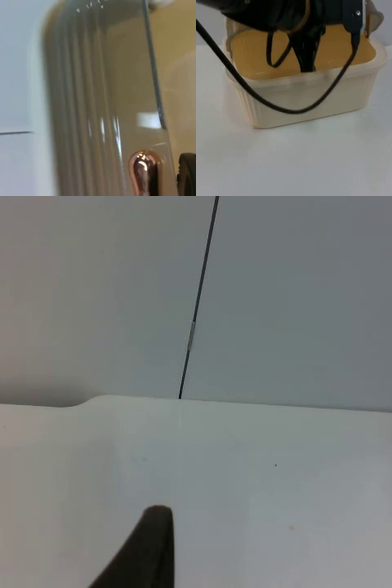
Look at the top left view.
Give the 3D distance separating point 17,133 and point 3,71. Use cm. I get 10.0 cm.
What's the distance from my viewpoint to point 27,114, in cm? The depth is 40.9 cm.
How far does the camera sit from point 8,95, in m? Roughly 0.392 m from the viewpoint.
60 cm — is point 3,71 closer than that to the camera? yes
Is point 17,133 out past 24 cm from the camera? yes
